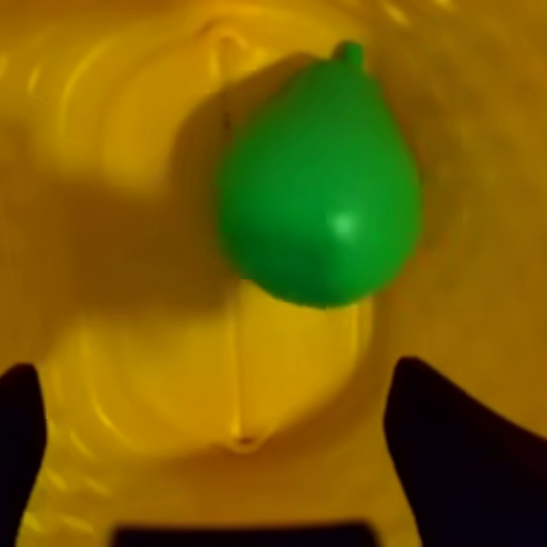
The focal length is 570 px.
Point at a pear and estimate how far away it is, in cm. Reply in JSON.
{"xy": [319, 182], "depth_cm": 14.1}
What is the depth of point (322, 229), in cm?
14.2
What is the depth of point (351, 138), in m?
0.14
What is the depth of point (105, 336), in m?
0.21
